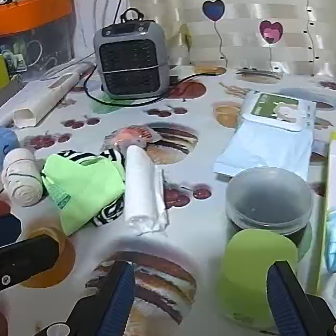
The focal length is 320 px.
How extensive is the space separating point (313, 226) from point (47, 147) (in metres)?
0.373

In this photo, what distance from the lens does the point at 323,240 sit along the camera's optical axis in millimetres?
222

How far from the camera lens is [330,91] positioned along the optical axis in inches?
20.58

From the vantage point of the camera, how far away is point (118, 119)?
495mm

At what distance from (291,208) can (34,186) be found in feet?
0.874

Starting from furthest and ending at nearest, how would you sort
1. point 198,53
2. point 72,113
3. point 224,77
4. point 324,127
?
point 198,53 > point 224,77 > point 72,113 > point 324,127

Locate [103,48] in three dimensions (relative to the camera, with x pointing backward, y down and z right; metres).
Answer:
(-0.484, -0.193, -0.106)

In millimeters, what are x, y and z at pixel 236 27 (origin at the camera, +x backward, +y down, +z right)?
(-603, -290, 136)

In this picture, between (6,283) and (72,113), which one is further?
(72,113)

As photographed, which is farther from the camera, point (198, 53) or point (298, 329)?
point (198, 53)

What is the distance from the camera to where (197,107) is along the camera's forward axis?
0.500m

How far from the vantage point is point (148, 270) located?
0.867ft

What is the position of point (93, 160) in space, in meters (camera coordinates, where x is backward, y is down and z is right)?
(-0.333, -0.009, -0.079)

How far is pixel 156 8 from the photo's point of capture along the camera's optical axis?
0.635m

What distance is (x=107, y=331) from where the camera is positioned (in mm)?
83

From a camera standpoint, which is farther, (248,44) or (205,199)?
(248,44)

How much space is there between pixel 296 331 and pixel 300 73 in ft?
2.142

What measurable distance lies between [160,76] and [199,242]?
323 millimetres

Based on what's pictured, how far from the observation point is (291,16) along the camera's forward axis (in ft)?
1.875

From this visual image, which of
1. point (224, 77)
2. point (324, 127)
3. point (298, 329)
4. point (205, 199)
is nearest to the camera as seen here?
point (298, 329)

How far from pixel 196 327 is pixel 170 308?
0.087ft

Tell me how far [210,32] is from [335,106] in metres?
0.309

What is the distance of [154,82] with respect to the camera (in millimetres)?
520
